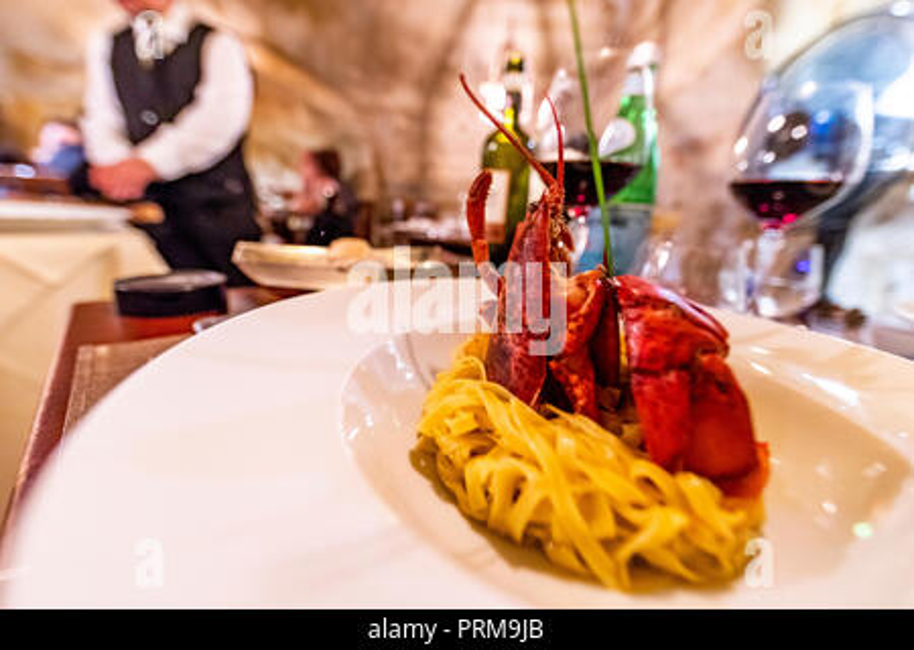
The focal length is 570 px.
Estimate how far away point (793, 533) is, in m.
0.312
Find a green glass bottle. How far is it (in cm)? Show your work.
Location: (642, 149)
Opposite edges: (628, 271), (646, 43)
Size in the image = sqrt((646 - 628)**2 + (271 - 43)**2) = 229 px
True size ~ 27.9 cm
Distance = focal length * true size / size in the image = 570 * 27.9 / 229 = 69.4 cm
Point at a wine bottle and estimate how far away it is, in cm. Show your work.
Location: (506, 165)
Opposite edges: (500, 261), (514, 49)
Size in the image = sqrt((514 - 500)**2 + (261 - 49)**2) = 212 px
True size ~ 27.2 cm
Distance = focal length * true size / size in the image = 570 * 27.2 / 212 = 73.1 cm
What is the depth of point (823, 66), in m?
0.882
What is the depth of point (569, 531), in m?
0.278
